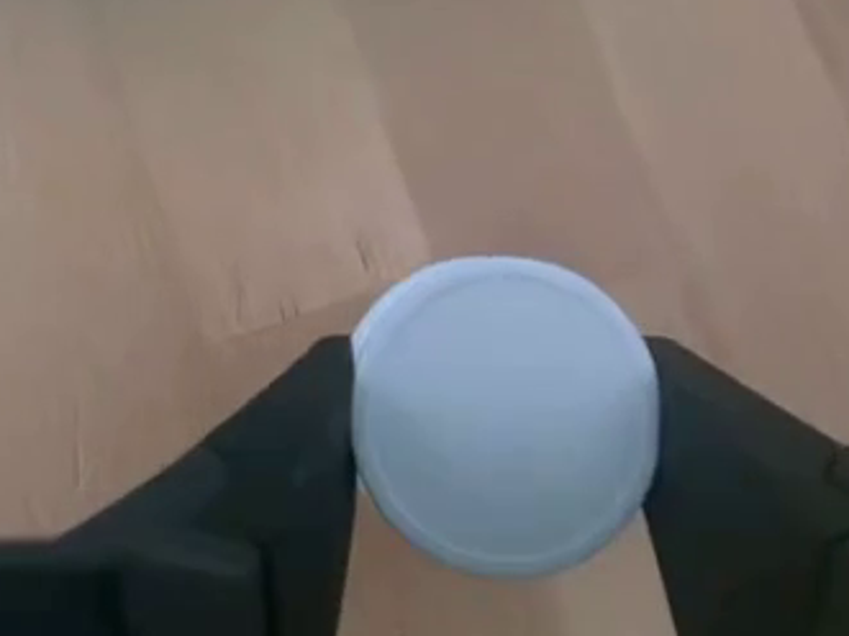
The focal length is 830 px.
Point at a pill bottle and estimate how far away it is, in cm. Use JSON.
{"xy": [504, 414], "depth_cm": 9.0}
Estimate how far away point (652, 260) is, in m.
0.166
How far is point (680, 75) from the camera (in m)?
0.173
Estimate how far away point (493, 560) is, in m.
0.088
